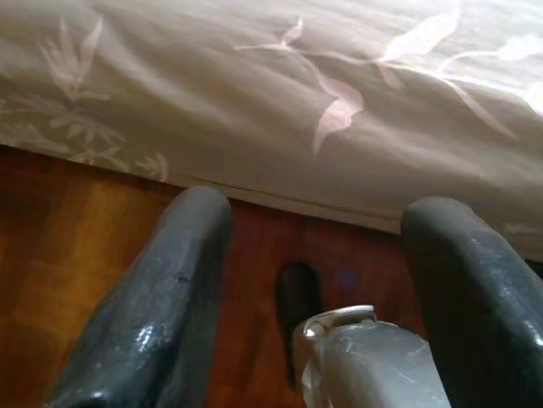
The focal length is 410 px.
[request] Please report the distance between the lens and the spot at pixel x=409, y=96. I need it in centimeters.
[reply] 26.0 cm.
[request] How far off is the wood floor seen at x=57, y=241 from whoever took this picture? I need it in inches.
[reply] 27.4 in.
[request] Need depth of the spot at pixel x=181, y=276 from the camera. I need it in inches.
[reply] 2.5 in.
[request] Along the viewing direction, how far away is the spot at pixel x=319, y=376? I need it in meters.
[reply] 0.282 m.
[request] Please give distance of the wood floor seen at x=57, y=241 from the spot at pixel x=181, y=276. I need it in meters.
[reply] 0.724 m.
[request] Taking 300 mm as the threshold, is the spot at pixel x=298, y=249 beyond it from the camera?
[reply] Yes.
